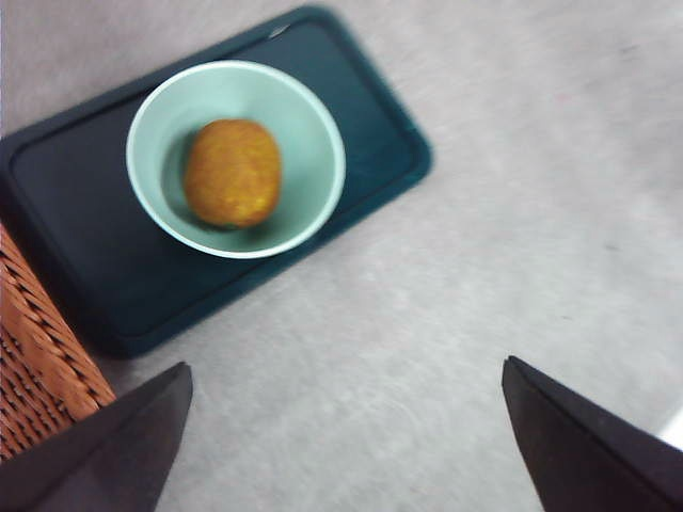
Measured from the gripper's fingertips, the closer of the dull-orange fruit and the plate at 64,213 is the dull-orange fruit.
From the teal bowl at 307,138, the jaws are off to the right as seen in the photo.
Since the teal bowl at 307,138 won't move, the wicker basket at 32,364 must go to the right in the image to meet it.
